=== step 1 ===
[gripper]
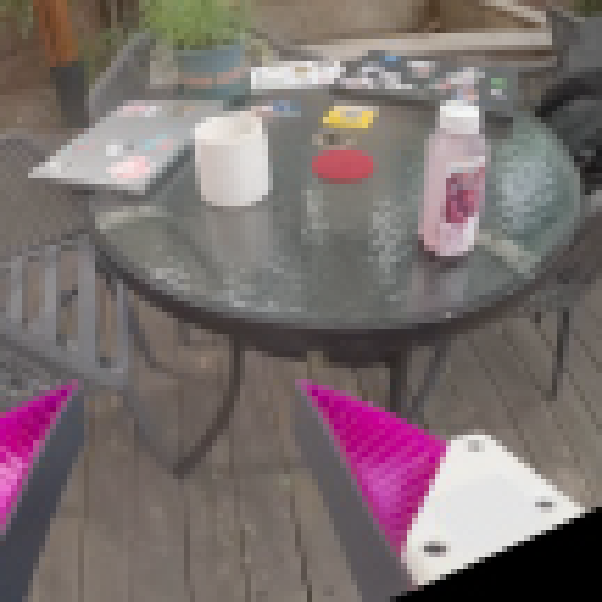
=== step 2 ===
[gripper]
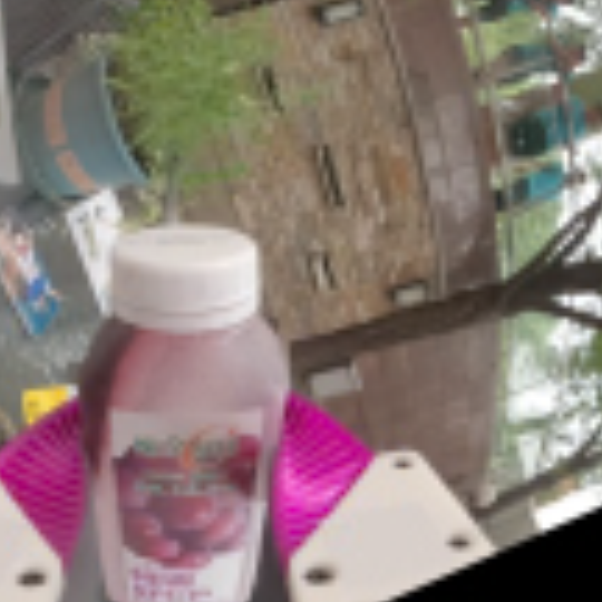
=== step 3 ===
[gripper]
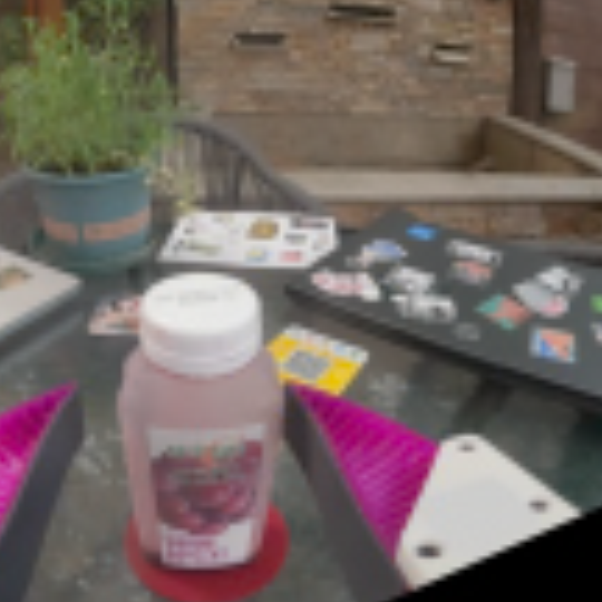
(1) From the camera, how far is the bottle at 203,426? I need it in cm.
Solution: 14.9 centimetres.
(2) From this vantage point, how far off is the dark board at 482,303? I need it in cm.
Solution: 45.6 centimetres.
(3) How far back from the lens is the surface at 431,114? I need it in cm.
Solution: 344.3 centimetres.
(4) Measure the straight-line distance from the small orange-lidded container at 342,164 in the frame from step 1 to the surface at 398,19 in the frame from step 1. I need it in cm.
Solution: 371.4 centimetres.
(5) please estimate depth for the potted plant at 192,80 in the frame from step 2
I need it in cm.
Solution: 40.9 centimetres.
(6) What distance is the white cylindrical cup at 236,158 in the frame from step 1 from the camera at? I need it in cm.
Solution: 56.2 centimetres.
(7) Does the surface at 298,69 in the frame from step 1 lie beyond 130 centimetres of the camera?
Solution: No.
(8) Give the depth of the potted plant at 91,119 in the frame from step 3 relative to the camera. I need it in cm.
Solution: 43.5 centimetres.
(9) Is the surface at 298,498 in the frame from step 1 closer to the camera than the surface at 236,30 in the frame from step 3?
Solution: Yes.
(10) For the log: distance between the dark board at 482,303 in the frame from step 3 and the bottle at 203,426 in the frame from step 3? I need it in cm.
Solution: 37.2 centimetres.
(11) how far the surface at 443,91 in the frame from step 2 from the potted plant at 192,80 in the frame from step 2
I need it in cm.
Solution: 326.3 centimetres.
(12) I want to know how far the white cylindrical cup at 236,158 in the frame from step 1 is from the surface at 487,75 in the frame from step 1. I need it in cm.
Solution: 61.5 centimetres.
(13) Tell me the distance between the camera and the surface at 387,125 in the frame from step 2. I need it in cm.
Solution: 328.6 centimetres.
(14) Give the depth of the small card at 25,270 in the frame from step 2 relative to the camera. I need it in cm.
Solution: 40.1 centimetres.
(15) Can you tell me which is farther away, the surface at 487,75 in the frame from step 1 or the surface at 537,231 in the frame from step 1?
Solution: The surface at 487,75 in the frame from step 1.
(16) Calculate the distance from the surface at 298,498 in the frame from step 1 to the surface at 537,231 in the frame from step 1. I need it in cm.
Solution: 84.2 centimetres.
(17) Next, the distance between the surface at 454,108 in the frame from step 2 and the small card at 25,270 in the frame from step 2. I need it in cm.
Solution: 345.9 centimetres.
